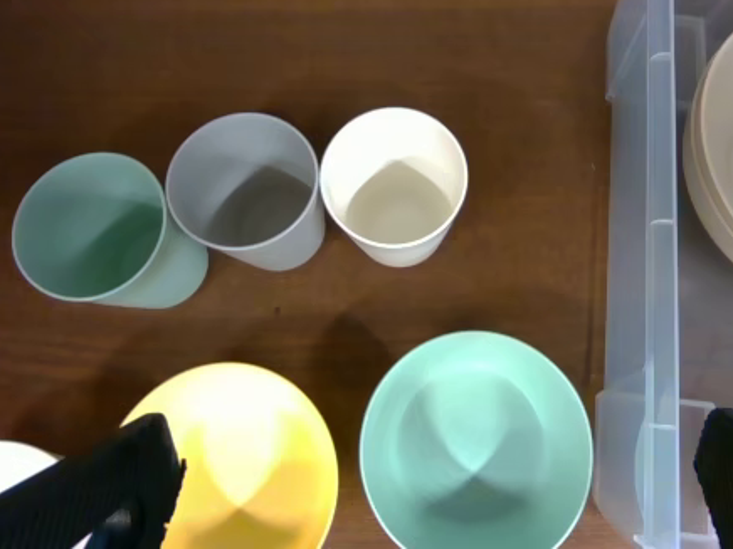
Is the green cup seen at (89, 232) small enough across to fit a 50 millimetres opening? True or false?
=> False
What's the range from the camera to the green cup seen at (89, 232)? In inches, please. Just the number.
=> 12.4
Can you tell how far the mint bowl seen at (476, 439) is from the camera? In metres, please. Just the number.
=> 0.325
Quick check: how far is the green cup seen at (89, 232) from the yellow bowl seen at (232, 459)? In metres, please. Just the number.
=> 0.156
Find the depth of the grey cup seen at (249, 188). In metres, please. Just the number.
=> 0.345
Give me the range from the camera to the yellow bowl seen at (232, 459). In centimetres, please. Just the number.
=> 31.7
